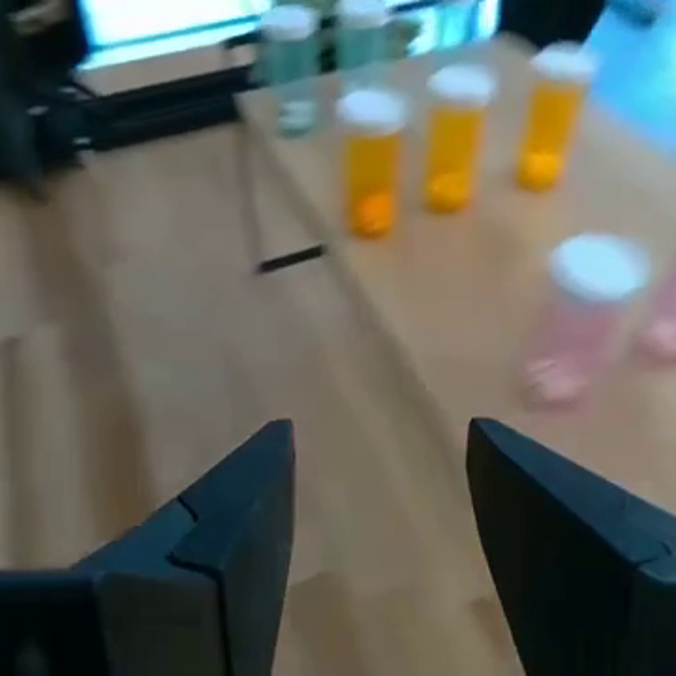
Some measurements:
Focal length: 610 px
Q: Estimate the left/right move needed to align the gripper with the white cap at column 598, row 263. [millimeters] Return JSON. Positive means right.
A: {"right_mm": 69}
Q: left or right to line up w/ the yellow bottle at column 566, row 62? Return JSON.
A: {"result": "right"}
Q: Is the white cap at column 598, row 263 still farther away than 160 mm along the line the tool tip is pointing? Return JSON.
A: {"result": false}
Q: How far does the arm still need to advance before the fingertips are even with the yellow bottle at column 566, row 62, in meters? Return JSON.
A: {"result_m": 0.198}
